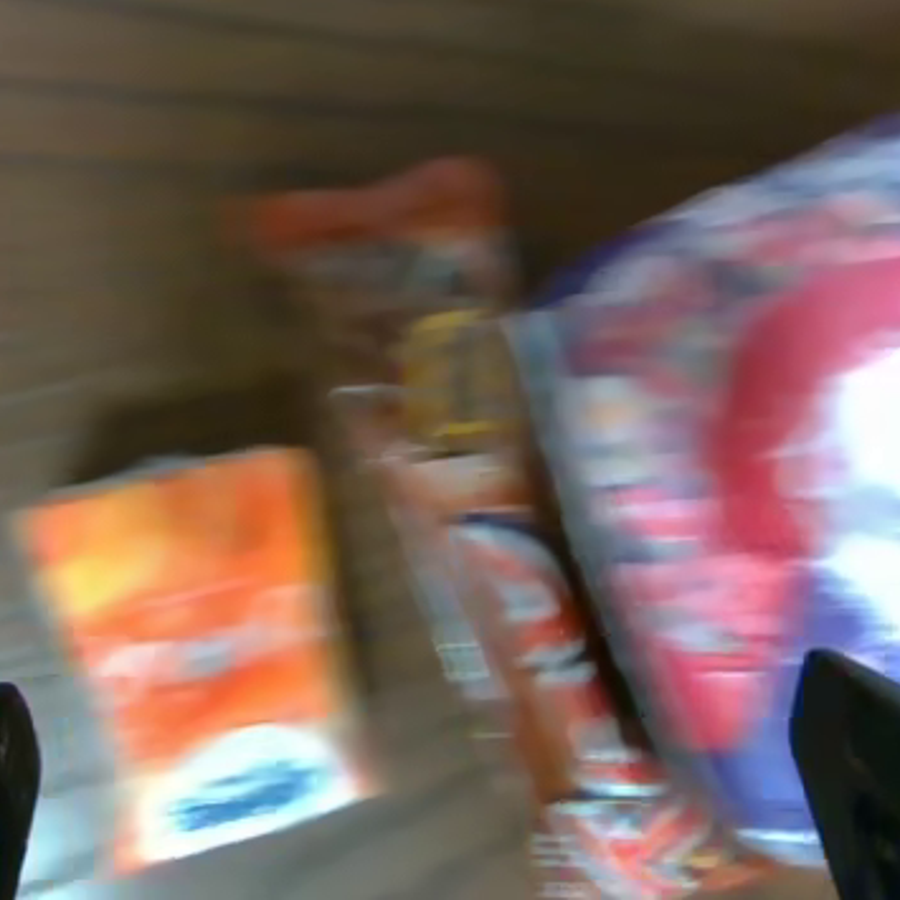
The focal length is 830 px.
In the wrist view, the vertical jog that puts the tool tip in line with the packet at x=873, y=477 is 0.006 metres up.
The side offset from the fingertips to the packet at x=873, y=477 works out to 0.084 metres right.
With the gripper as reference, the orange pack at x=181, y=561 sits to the left.
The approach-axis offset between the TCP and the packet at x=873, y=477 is 0.056 metres.
